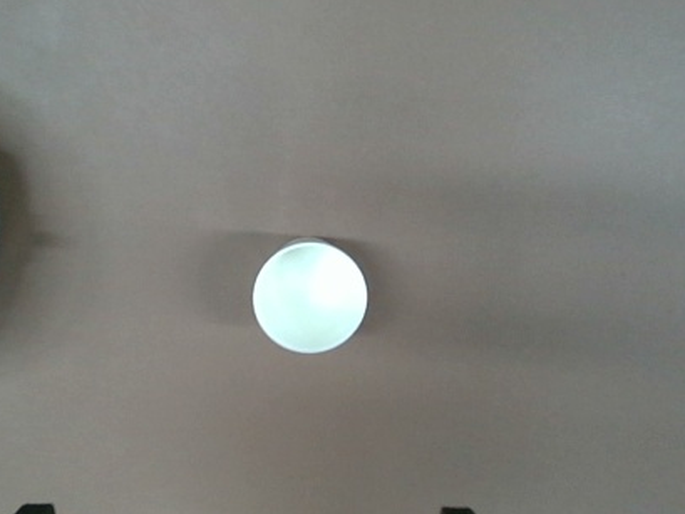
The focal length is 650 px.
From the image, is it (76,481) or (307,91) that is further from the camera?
(76,481)

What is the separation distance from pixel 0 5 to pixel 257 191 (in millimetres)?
230

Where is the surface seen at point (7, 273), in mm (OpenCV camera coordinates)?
(-271, 13, 503)

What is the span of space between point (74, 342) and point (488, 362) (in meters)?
0.344

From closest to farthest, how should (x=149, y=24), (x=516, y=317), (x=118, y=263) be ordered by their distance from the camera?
(x=149, y=24), (x=118, y=263), (x=516, y=317)

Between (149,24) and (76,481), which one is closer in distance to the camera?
(149,24)

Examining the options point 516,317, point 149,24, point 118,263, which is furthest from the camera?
point 516,317

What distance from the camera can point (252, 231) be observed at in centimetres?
51.2

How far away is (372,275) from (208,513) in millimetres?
259

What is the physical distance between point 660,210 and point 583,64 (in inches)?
5.14

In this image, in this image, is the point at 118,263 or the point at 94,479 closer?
the point at 118,263

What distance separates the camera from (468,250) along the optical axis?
0.528m

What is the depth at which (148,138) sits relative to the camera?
0.491 meters

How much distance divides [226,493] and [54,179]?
302 mm

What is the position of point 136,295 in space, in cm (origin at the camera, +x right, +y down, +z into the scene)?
(-16.7, 3.1, 51.5)

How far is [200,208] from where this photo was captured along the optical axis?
1.657 ft

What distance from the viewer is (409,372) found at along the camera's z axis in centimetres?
54.5

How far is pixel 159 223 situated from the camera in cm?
50.5

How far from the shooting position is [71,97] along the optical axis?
48.1 centimetres

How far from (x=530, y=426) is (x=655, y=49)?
1.022 ft

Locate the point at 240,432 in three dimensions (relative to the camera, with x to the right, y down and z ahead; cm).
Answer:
(-8.8, 15.1, 54.5)

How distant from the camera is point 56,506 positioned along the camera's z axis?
54.6cm

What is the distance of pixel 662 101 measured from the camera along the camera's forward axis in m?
0.516
